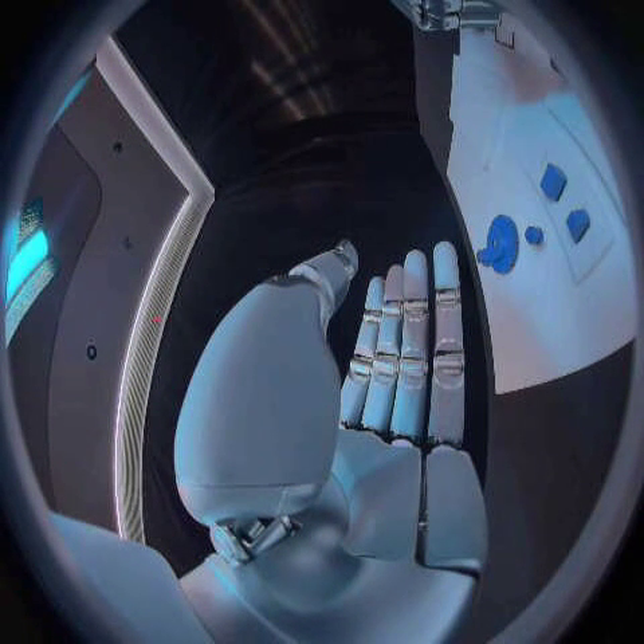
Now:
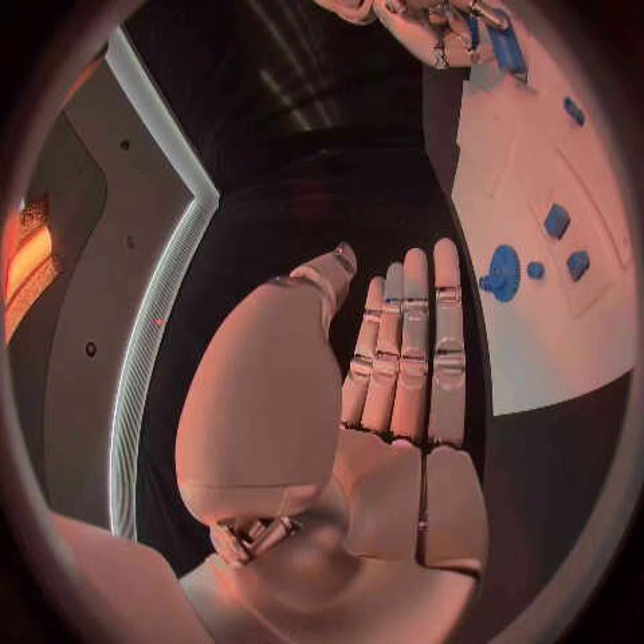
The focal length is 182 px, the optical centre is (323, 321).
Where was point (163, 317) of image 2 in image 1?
[162, 314]
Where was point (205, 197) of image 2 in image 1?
[201, 193]
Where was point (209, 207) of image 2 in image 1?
[205, 202]
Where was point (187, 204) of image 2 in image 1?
[182, 201]
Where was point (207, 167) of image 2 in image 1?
[201, 163]
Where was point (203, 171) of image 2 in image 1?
[197, 167]
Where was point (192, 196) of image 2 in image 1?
[187, 193]
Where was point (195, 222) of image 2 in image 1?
[191, 218]
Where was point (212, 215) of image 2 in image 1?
[208, 210]
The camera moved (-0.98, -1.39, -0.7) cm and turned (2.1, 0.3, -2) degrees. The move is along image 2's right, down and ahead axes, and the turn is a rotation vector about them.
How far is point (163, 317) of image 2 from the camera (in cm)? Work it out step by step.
In image 1: (162, 314)
Lens distortion: too large to triangulate
Depth by eye: about 111.8 cm
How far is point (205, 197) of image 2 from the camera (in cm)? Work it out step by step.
In image 1: (201, 193)
Lens distortion: too large to triangulate
Depth by eye: about 130.3 cm
